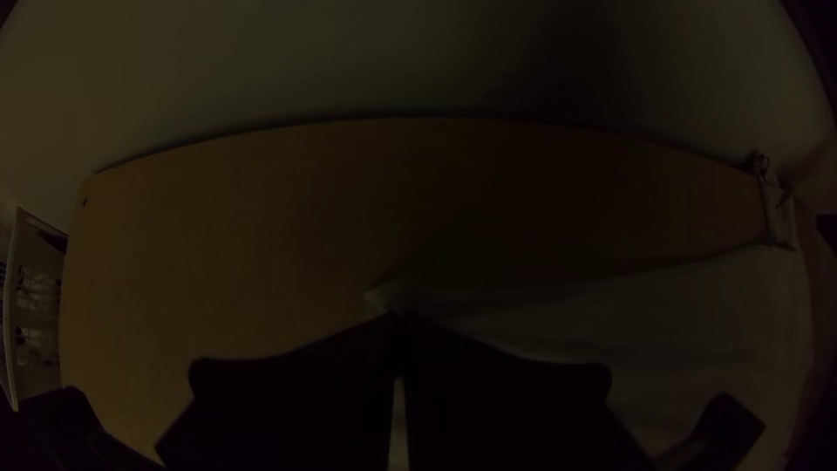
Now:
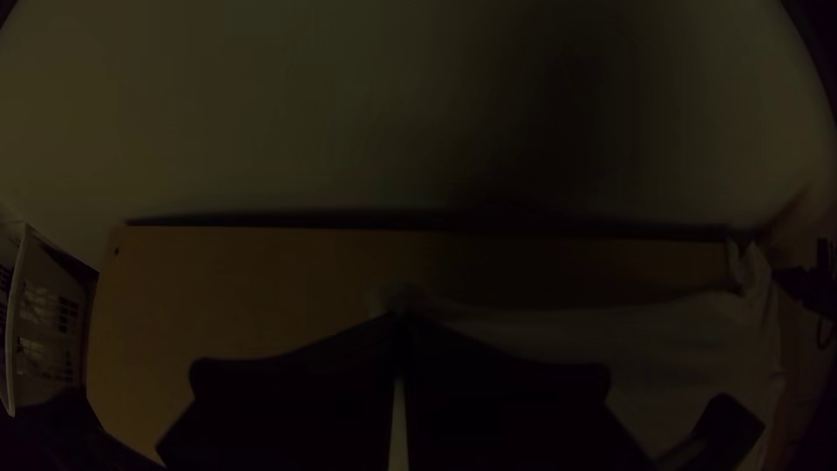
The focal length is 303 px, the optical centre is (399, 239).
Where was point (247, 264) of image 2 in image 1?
[202, 180]
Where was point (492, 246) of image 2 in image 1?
[506, 132]
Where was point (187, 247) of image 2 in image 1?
[146, 177]
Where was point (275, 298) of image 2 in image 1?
[230, 213]
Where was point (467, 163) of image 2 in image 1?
[463, 23]
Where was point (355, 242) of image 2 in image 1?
[328, 134]
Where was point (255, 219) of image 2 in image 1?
[218, 133]
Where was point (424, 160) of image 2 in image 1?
[406, 22]
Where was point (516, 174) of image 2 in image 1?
[527, 42]
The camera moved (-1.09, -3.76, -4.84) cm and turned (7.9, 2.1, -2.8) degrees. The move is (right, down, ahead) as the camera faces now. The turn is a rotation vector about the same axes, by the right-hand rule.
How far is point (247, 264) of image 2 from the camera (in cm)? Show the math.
Match in image 1: (202, 180)
Lens distortion: too large to triangulate
Depth ~ 19.3 cm
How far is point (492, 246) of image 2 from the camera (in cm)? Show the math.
Match in image 1: (506, 132)
Lens distortion: too large to triangulate
Depth ~ 20.2 cm
